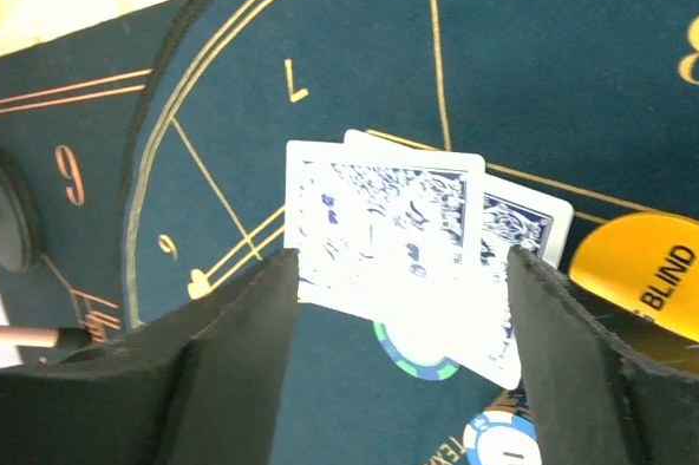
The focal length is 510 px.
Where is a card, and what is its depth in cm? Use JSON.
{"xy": [384, 207], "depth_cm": 18.4}
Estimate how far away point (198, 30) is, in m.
0.23
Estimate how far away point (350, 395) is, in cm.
23.4
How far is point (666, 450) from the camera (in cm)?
6.1
